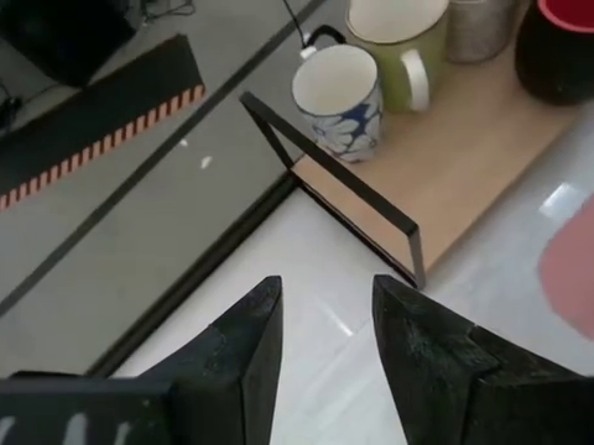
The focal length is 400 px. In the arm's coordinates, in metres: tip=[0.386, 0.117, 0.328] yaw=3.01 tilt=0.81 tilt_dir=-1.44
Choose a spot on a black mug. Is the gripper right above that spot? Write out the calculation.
Black mug: pixel (584, 37)
Going straight down, the gripper lands at: (397, 377)
Offset right in the picture ≈ 0.181 m
Offset up in the picture ≈ 0.246 m
Picture right, in the arm's axes = (cos(yaw), sin(yaw)) = (cos(3.01), sin(3.01)) = (-0.991, 0.131)
Picture up, in the arm's axes = (-sin(yaw), cos(yaw)) = (-0.131, -0.991)
Move = offset right * picture right + offset up * picture up = 0.181 * (-0.991, 0.131) + 0.246 * (-0.131, -0.991) = (-0.212, -0.220) m
Target = tip + move = (0.386, 0.117) + (-0.212, -0.220) = (0.174, -0.103) m
Distance to move = sqrt((-0.212)^2 + (-0.220)^2) = 0.306 m
Lined up (within 0.02 m)? 0.306 >= 0.02, so no
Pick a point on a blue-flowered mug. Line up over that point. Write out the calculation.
Blue-flowered mug: pixel (337, 94)
Going straight down, the gripper lands at: (397, 377)
Offset right in the picture ≈ -0.024 m
Offset up in the picture ≈ 0.234 m
Picture right, in the arm's axes = (cos(yaw), sin(yaw)) = (cos(3.01), sin(3.01)) = (-0.991, 0.131)
Picture up, in the arm's axes = (-sin(yaw), cos(yaw)) = (-0.131, -0.991)
Move = offset right * picture right + offset up * picture up = -0.024 * (-0.991, 0.131) + 0.234 * (-0.131, -0.991) = (-0.007, -0.235) m
Target = tip + move = (0.386, 0.117) + (-0.007, -0.235) = (0.379, -0.118) m
Distance to move = sqrt((-0.007)^2 + (-0.235)^2) = 0.235 m
Lined up before moving (within 0.02 m)? 0.235 >= 0.02, so no
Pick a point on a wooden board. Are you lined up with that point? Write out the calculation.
Wooden board: pixel (458, 152)
Going straight down, the gripper lands at: (397, 377)
Offset right in the picture ≈ 0.086 m
Offset up in the picture ≈ 0.217 m
Picture right, in the arm's axes = (cos(yaw), sin(yaw)) = (cos(3.01), sin(3.01)) = (-0.991, 0.131)
Picture up, in the arm's axes = (-sin(yaw), cos(yaw)) = (-0.131, -0.991)
Move = offset right * picture right + offset up * picture up = 0.086 * (-0.991, 0.131) + 0.217 * (-0.131, -0.991) = (-0.114, -0.204) m
Target = tip + move = (0.386, 0.117) + (-0.114, -0.204) = (0.272, -0.087) m
Distance to move = sqrt((-0.114)^2 + (-0.204)^2) = 0.234 m
Lined up (within 0.02 m)? 0.234 >= 0.02, so no
